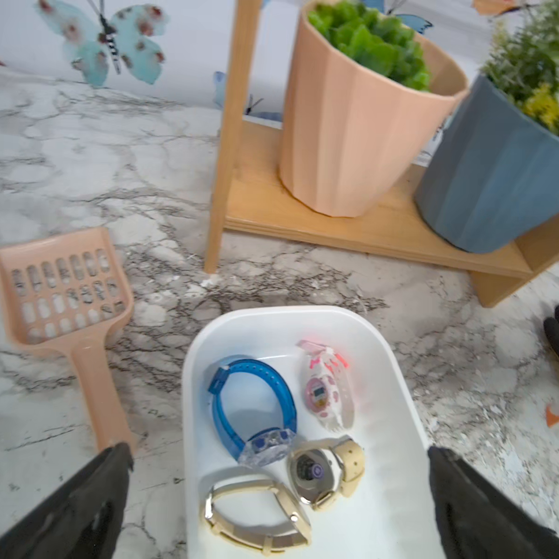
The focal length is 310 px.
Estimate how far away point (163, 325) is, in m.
0.284
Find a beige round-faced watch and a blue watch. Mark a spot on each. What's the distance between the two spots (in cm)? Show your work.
Beige round-faced watch: at (242, 536), depth: about 20.6 cm
Blue watch: at (267, 447), depth: about 21.7 cm
Gap across the image: about 5.3 cm
Depth gap = 21.7 - 20.6 = 1.1 cm
Distance = sqrt(gap across the image^2 + depth gap^2) = sqrt(5.3^2 + 1.1^2) = 5.4 cm
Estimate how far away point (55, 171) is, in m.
0.342
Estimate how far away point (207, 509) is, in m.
0.215
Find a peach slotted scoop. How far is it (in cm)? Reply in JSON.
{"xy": [62, 286], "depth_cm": 27.5}
